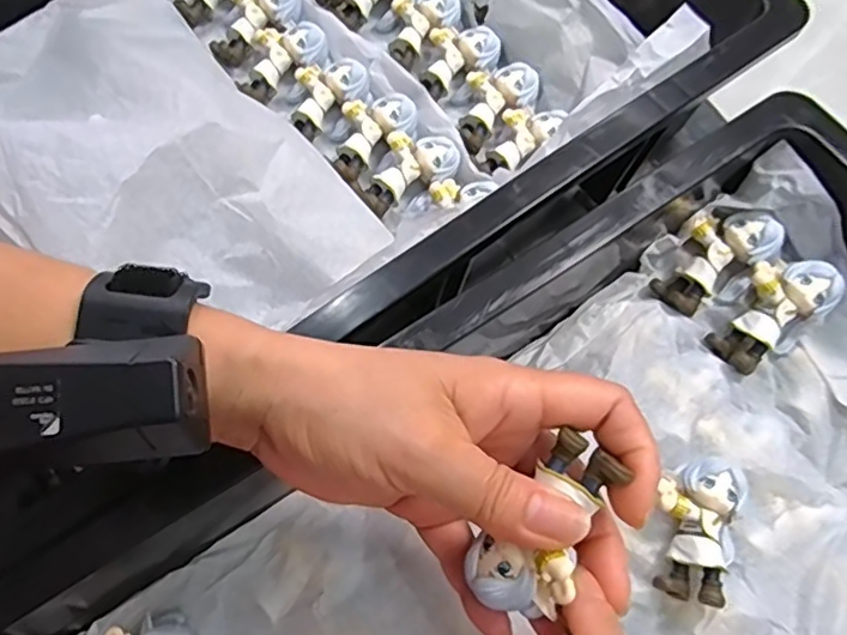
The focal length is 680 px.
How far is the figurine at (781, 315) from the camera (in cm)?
32.3
